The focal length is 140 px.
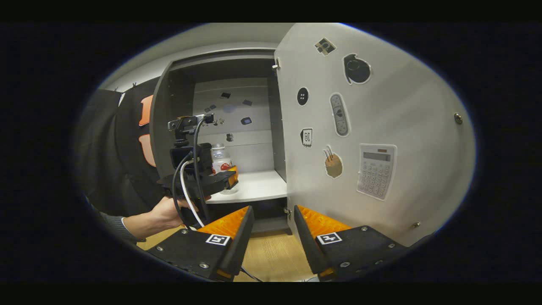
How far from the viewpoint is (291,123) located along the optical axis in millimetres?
286

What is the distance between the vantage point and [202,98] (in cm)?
51.4

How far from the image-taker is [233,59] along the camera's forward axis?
1.025 feet

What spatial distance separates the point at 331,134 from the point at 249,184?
41.3cm

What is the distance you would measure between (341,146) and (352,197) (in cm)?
6.7

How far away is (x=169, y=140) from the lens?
356mm

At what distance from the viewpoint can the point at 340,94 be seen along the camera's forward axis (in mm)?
119

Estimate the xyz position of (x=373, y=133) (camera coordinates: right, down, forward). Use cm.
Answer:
(8.8, -2.2, 9.1)

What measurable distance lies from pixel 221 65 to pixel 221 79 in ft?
0.54

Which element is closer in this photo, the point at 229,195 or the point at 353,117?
the point at 353,117

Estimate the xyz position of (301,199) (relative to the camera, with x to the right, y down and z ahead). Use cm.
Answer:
(6.8, 11.5, 29.0)

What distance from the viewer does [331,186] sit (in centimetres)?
17.0

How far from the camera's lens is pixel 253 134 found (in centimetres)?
61.9

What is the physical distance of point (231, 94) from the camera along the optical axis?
0.54 m

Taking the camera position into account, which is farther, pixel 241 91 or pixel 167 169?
pixel 241 91

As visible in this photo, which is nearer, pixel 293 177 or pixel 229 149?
pixel 293 177

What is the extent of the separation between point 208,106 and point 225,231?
606mm
